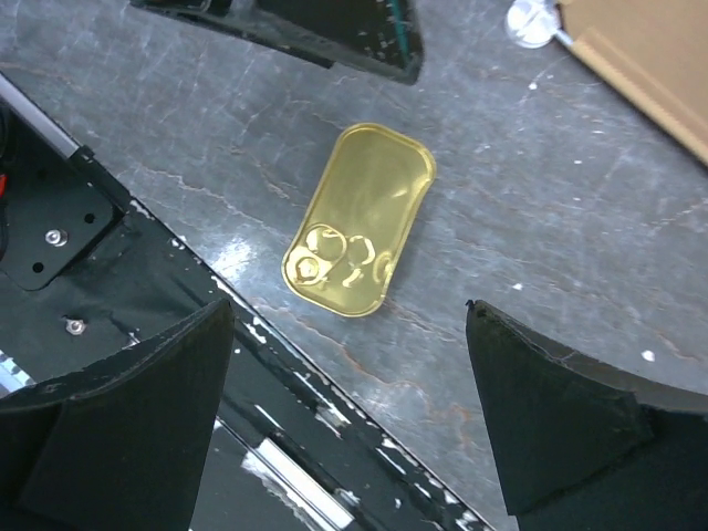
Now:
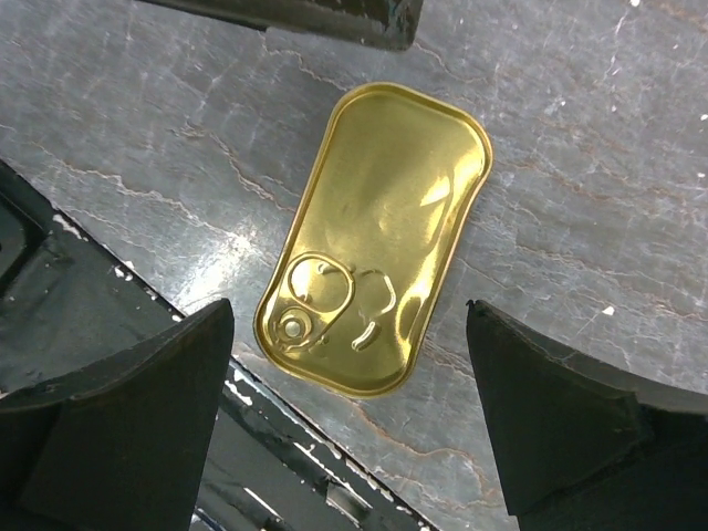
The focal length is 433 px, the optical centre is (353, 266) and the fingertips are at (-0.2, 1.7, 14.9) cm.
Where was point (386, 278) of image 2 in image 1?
[368, 241]
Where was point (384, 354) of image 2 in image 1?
[364, 291]
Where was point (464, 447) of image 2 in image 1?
[416, 379]
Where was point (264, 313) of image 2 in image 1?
[289, 260]
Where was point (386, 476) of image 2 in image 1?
[360, 399]
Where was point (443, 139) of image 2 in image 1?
[406, 160]
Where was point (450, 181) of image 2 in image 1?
[409, 185]
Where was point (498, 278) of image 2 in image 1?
[442, 260]
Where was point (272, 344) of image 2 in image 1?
[293, 280]
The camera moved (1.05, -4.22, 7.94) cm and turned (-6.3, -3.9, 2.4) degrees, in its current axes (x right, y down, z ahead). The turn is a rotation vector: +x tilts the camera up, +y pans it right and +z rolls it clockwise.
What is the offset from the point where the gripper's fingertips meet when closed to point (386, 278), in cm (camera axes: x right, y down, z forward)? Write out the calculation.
Match in image 1: (368, 241)
Lens distortion: small
With the camera's turn undone = (368, 241) rotated by (6.3, 3.9, -2.4) degrees = (396, 191)
Shift in y = 191 - 278 = -87 px
Pixels from centre = 191 - 266 = -75 px
Depth = (focal length * move down - pixels from centre * move ahead) / shift = (433 * (-4.22) - (-75) * 7.94) / (-87) = (-1827.26 - (-595.5)) / (-87) = -1231.76 / (-87) = 14.2 cm
Right of the camera = (x - centre x) * depth / focal length = (386 - 353) * 14.2 / 433 = 1.1 cm
Down from the camera = (y - centre y) * depth / focal length = (278 - 266) * 14.2 / 433 = 0.4 cm
Offset = (right, down, depth) - fingertips = (1.1, 0.4, 14.2) - (-0.2, 1.7, 14.9) = (1.3, -1.3, -0.7) cm
If I closed now, would that point be between the fingertips? maybe
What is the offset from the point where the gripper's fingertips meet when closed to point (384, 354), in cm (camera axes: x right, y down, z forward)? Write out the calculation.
Match in image 1: (364, 291)
Lens distortion: small
With the camera's turn undone = (364, 291) rotated by (6.3, 3.9, -2.4) degrees = (394, 242)
Shift in y = 242 - 354 = -112 px
Pixels from centre = 242 - 266 = -24 px
Depth = (focal length * move down - pixels from centre * move ahead) / shift = (433 * (-4.22) - (-24) * 7.94) / (-112) = (-1827.26 - (-190.56)) / (-112) = -1636.7 / (-112) = 14.6 cm
Right of the camera = (x - centre x) * depth / focal length = (384 - 353) * 14.6 / 433 = 1.0 cm
Down from the camera = (y - centre y) * depth / focal length = (354 - 266) * 14.6 / 433 = 3.0 cm
Offset = (right, down, depth) - fingertips = (1.0, 3.0, 14.6) - (-0.2, 1.7, 14.9) = (1.2, 1.3, -0.3) cm
If I closed now, would that point be between the fingertips? yes
